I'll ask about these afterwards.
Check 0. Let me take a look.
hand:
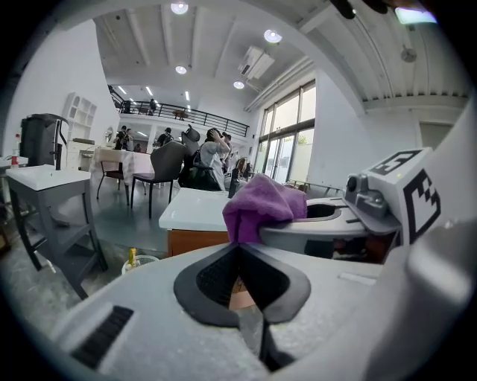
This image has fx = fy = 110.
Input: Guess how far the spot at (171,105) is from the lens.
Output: The spot at (171,105) sits about 447.9 cm away.
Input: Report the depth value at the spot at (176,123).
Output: It's roughly 480.0 cm from the lens.
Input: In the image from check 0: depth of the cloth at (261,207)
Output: It's 10.2 cm away.
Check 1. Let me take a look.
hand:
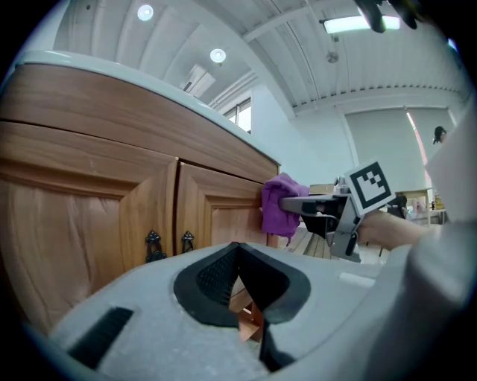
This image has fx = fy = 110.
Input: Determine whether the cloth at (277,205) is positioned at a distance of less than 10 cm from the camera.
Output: Nope
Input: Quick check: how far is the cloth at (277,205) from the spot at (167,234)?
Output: Roughly 19.4 cm.
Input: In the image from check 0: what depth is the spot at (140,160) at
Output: I'd estimate 116.5 cm.
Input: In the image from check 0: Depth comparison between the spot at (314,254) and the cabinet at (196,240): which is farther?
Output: That would be the cabinet at (196,240).
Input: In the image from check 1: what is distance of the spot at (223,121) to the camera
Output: It's about 17.0 cm away.
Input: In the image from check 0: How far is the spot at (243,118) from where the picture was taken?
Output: Looks like 592.4 cm.
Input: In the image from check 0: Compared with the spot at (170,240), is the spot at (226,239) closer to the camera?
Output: Nope
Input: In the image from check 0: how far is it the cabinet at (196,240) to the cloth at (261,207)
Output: Around 30.7 cm, point to point.
